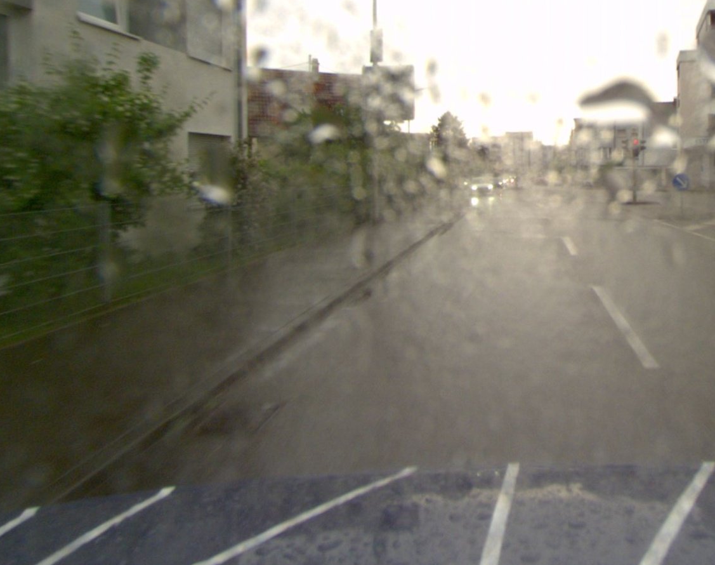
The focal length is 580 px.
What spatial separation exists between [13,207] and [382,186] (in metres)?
13.3

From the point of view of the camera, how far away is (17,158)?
6.53 metres

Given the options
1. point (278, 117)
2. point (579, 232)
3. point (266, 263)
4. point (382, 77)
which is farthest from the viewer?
point (278, 117)

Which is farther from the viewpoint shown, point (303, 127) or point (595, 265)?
point (303, 127)

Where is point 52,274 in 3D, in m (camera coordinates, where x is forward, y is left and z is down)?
(6.77, 2.83, -0.16)

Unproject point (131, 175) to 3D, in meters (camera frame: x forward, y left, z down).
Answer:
(8.07, 2.65, -1.39)

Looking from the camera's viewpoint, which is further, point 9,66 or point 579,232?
point 579,232

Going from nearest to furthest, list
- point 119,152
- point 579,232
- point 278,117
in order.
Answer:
1. point 119,152
2. point 579,232
3. point 278,117

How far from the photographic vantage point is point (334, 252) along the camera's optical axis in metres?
11.5

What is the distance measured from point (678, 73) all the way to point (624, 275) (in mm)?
52142

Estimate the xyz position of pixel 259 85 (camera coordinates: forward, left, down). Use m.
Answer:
(39.77, 6.14, -13.05)

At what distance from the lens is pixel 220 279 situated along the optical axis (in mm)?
9179

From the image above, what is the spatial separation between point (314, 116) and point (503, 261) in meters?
27.0

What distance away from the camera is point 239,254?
10.6 metres

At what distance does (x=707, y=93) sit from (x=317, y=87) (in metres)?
31.7

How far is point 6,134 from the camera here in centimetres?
625

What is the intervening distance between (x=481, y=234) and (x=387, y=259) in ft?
16.9

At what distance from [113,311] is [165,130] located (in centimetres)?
211

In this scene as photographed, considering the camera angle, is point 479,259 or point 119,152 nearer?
point 119,152

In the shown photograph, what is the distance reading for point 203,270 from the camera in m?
10.5

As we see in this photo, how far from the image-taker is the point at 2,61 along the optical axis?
827cm

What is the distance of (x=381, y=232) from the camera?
15137 millimetres

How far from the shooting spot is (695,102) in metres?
44.6
